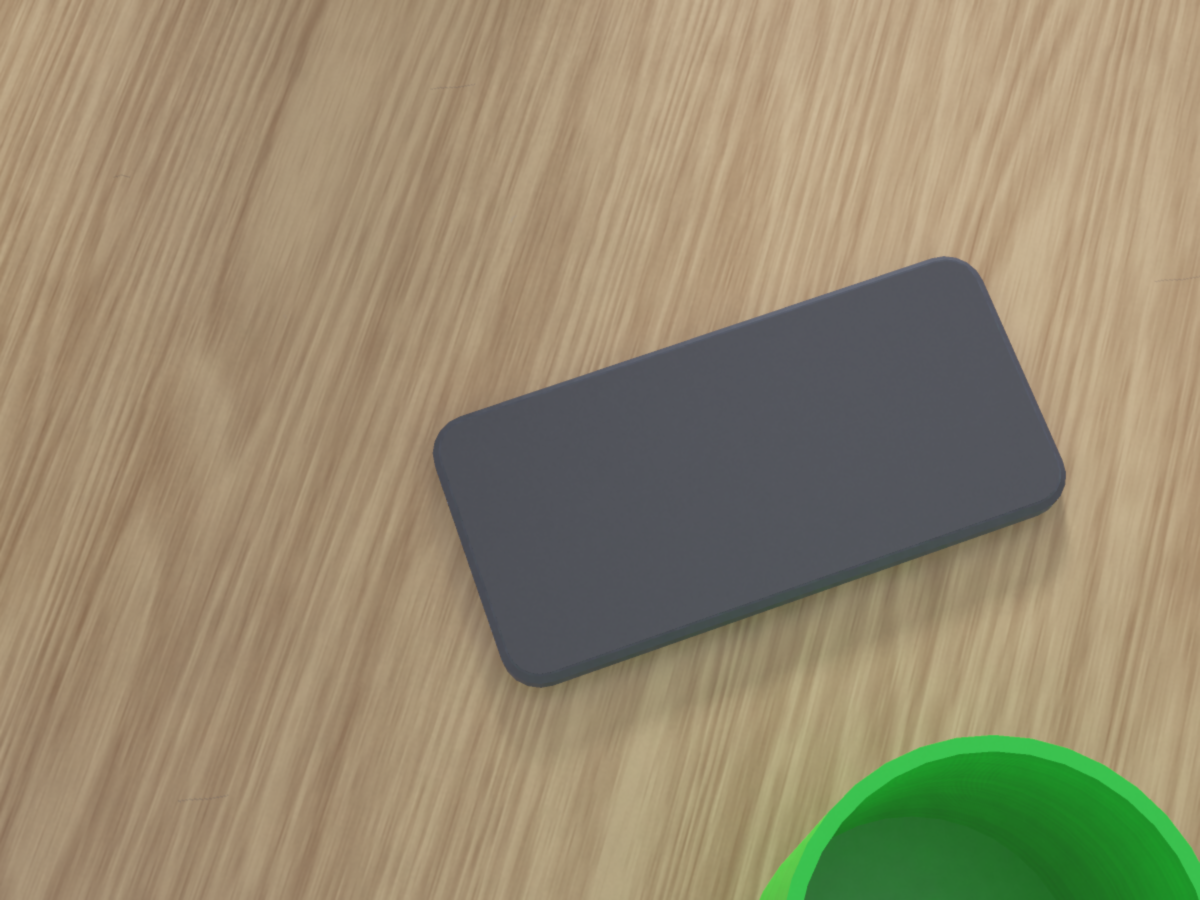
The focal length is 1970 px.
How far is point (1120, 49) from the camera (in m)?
0.516
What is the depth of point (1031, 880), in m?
0.450
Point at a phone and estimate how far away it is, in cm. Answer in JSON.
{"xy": [745, 470], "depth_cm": 47.4}
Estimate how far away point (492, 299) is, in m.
0.496
